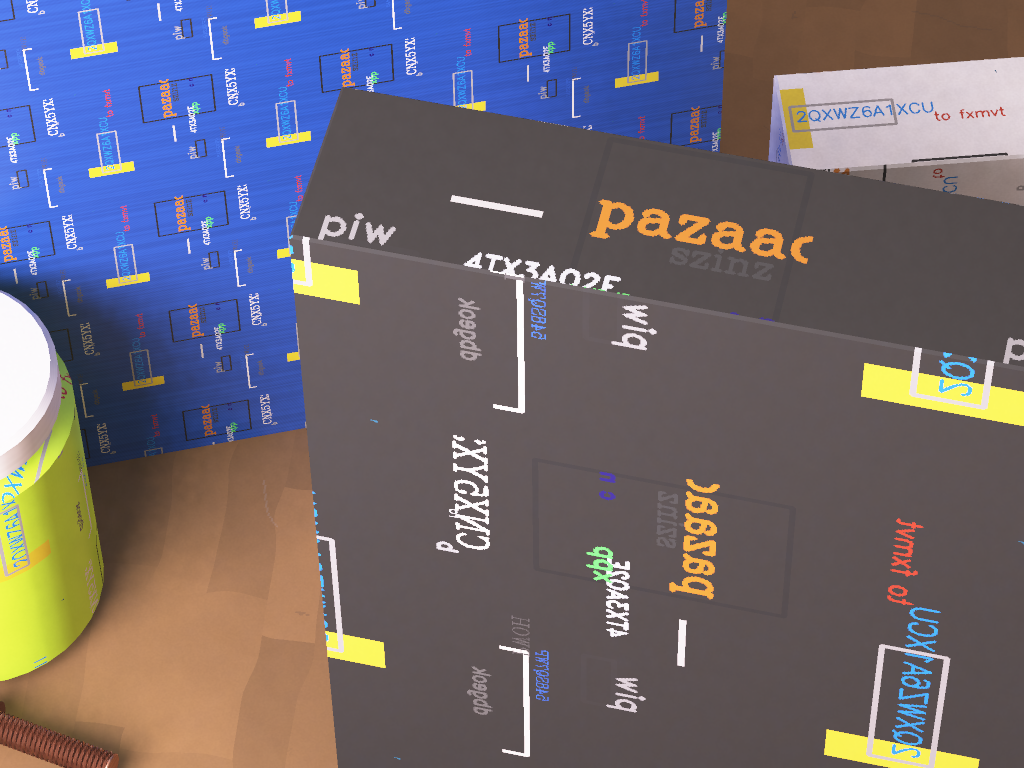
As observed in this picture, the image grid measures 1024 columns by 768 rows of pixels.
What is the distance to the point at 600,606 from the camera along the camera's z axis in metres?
1.081

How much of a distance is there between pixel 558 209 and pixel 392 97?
5.7 centimetres

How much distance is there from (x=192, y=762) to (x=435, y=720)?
3.54 inches

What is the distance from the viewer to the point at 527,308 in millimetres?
979

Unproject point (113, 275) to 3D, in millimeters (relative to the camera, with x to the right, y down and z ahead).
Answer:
(-122, -33, 1188)

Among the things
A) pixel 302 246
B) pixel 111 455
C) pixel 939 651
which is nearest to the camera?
pixel 302 246

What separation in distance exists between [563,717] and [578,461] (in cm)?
13.1

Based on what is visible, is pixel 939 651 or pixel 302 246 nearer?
pixel 302 246

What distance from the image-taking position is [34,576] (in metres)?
1.175

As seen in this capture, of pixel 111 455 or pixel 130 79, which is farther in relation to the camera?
pixel 111 455

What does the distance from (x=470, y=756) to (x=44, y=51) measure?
247 millimetres

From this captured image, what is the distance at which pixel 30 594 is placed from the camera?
118.0 centimetres

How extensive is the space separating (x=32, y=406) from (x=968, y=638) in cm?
28.4

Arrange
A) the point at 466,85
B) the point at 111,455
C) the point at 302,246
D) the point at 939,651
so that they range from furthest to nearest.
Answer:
the point at 111,455 → the point at 466,85 → the point at 939,651 → the point at 302,246

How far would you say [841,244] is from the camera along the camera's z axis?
97.5cm

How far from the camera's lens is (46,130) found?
1.128m

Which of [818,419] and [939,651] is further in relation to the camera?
[939,651]

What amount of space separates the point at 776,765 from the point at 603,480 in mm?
138

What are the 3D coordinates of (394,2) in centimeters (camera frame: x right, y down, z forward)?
(-3.4, -11.0, 111.6)

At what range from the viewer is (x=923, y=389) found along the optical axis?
3.173 ft

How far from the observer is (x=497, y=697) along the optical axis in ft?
3.718

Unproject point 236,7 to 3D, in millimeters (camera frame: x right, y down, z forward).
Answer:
(-79, -107, 1104)

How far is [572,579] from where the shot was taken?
1074mm
